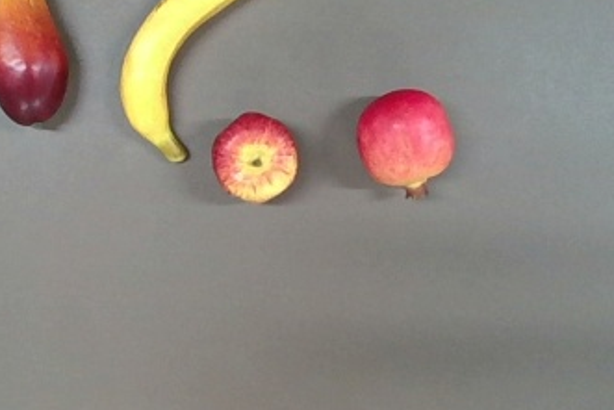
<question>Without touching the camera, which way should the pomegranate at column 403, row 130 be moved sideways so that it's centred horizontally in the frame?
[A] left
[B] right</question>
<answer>[A] left</answer>
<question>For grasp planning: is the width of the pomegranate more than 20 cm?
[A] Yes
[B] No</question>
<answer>[B] No</answer>
